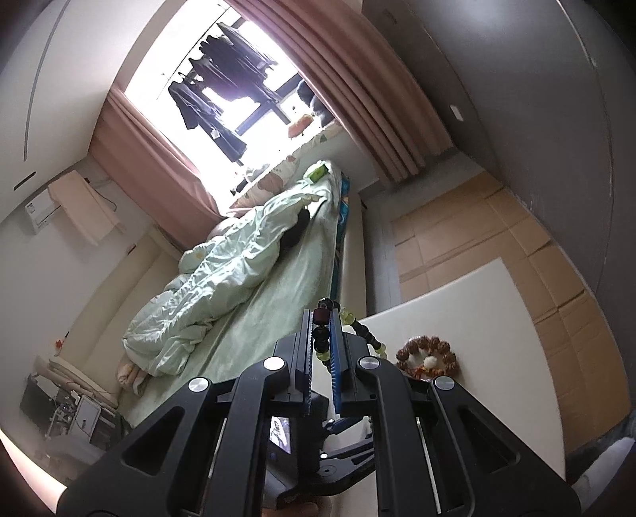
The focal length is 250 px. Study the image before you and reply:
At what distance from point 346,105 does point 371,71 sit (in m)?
0.290

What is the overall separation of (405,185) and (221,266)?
4.350ft

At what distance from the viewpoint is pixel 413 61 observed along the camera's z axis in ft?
3.260

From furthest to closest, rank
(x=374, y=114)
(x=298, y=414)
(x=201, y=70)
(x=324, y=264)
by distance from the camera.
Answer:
(x=201, y=70) → (x=374, y=114) → (x=324, y=264) → (x=298, y=414)

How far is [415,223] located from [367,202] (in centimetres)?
62.8

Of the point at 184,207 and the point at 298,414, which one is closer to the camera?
the point at 298,414

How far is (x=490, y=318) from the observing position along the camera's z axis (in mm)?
261

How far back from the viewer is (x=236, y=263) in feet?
3.106

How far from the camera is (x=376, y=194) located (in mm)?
1825

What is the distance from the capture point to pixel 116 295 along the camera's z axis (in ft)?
5.652

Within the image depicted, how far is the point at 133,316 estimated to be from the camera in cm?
176.5

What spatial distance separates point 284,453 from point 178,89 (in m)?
2.757

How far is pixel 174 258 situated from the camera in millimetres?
2406

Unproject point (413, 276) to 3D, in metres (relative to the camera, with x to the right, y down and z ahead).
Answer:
(0.422, 0.095, 1.027)

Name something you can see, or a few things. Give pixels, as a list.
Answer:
- dark bead strand [366,330]

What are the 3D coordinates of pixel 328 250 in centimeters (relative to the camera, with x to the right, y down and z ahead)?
(3.5, -1.6, 89.9)

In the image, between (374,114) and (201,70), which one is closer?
(374,114)

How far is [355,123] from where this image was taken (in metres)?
1.415
